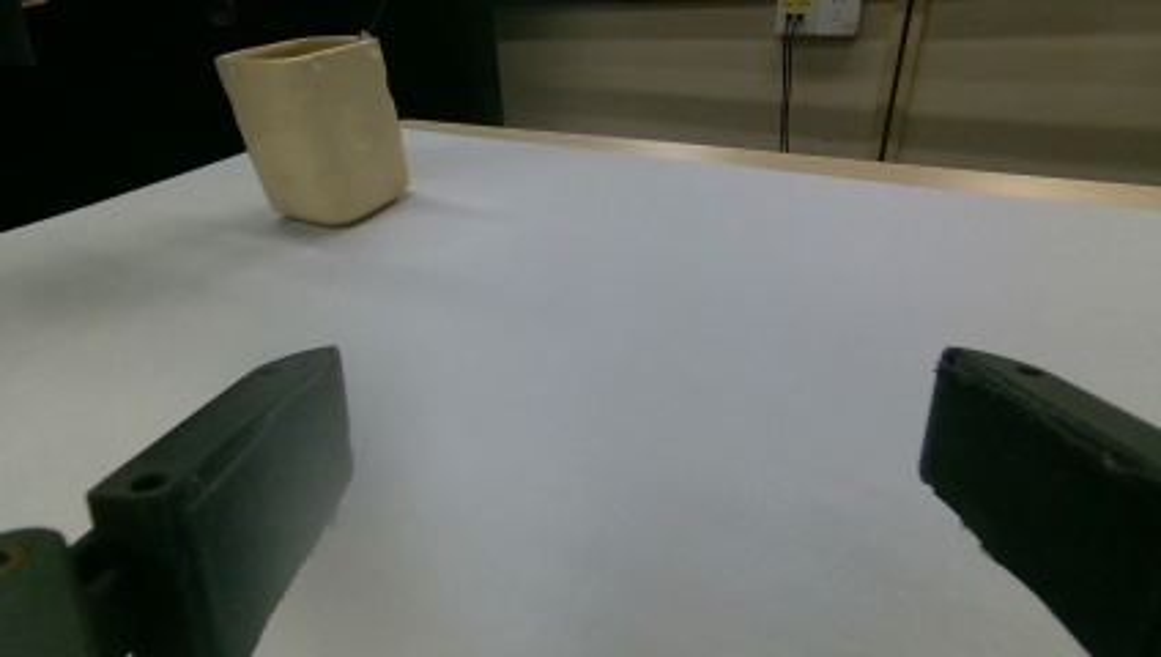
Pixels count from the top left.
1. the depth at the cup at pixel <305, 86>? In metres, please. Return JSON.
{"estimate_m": 0.352}
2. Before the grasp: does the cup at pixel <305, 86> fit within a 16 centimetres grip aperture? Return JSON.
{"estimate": true}
